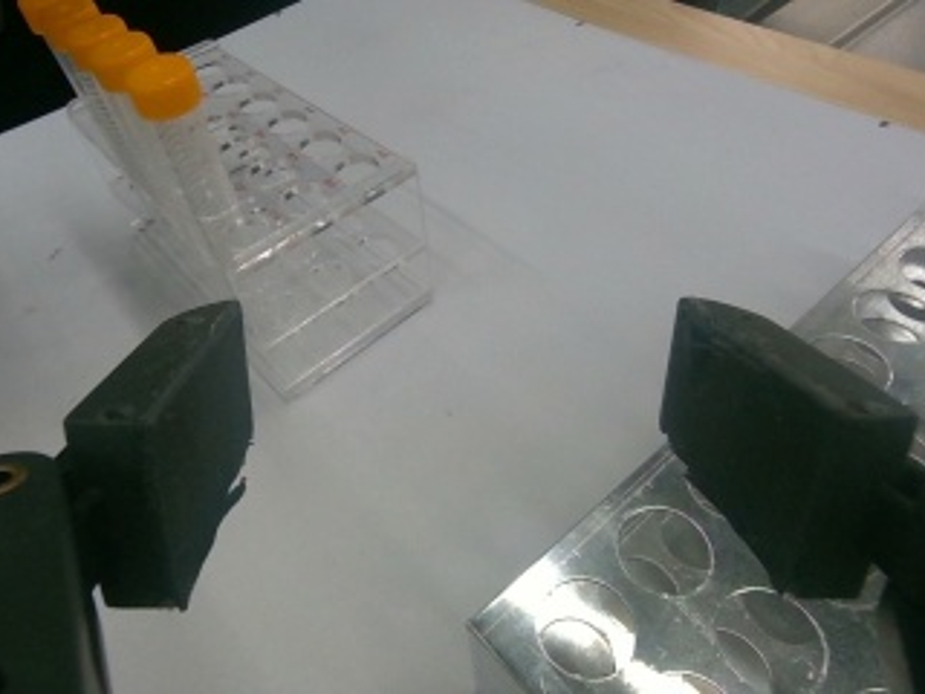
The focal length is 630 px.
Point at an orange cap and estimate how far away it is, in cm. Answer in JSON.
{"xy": [160, 79], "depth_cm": 18.5}
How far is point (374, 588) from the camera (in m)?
0.204
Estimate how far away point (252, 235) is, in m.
0.216
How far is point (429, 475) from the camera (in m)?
0.228
